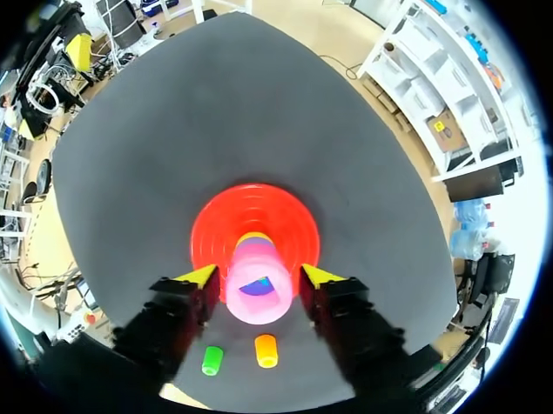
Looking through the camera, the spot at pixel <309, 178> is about 26 cm away.
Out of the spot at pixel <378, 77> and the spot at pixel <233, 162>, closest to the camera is the spot at pixel <233, 162>.
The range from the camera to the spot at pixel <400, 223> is 27 cm.
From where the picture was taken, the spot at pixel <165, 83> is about 24 cm away.
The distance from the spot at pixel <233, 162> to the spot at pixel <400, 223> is 29 cm.
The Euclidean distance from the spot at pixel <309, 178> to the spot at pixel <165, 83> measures 32 cm.
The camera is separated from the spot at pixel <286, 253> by 22 cm.
